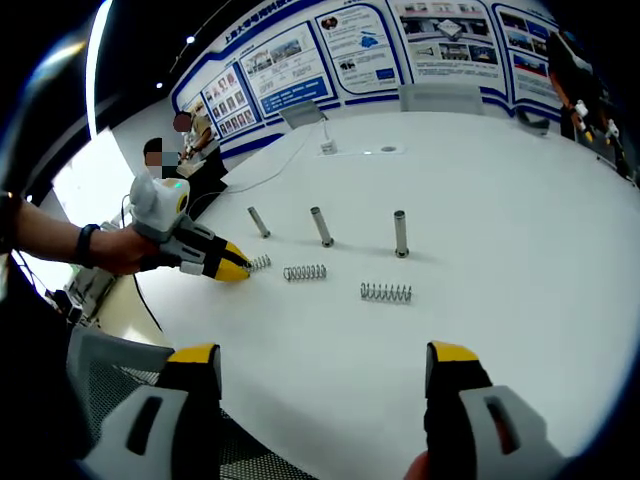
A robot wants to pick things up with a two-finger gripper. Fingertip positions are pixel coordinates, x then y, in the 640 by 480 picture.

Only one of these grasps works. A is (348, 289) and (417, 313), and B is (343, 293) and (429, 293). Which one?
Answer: B

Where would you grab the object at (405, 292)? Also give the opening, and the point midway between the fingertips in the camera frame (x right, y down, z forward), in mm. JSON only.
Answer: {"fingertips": [[355, 280], [421, 303]], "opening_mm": 76, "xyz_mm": [63, 44, 203]}

